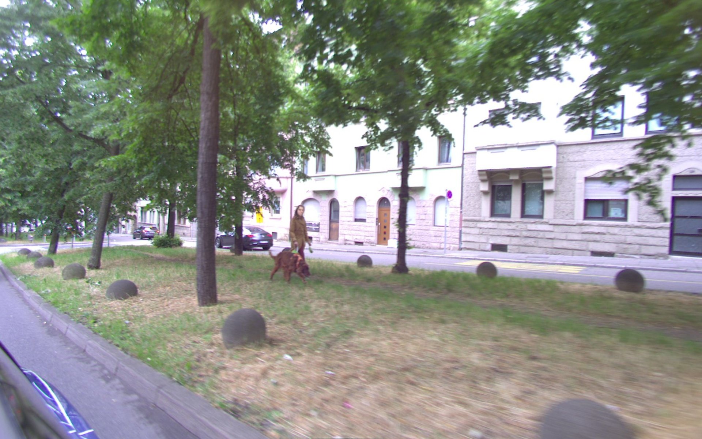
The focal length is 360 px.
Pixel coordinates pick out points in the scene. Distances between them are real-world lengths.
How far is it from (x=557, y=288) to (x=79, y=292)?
892cm

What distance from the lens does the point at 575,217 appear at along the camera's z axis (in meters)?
15.3

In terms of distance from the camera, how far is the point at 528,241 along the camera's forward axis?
16490 mm

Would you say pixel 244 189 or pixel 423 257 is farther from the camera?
pixel 423 257

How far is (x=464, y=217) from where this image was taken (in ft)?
60.4

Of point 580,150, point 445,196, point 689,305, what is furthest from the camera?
point 445,196

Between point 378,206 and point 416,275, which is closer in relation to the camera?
point 416,275

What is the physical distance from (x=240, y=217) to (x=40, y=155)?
9.37m

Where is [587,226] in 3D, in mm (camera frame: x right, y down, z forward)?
(9958, 343, 14999)

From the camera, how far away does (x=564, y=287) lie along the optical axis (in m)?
7.08

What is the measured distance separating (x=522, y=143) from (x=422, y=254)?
21.3 ft

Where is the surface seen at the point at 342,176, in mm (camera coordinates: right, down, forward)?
(-207, -2714, 24425)

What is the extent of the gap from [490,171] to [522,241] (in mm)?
3502

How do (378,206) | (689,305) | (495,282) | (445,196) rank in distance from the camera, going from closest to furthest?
(689,305), (495,282), (445,196), (378,206)

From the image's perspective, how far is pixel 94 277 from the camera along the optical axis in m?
9.32

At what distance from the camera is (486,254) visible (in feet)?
53.9

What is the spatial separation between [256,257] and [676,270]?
1380 centimetres

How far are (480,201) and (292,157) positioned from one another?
10.2m

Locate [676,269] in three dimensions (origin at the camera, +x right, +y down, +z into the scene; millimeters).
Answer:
(10442, 1558, 11510)

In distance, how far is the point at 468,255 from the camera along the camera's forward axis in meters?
16.5

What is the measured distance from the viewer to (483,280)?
756cm

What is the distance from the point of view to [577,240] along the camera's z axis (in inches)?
601

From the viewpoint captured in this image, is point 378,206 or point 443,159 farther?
point 378,206
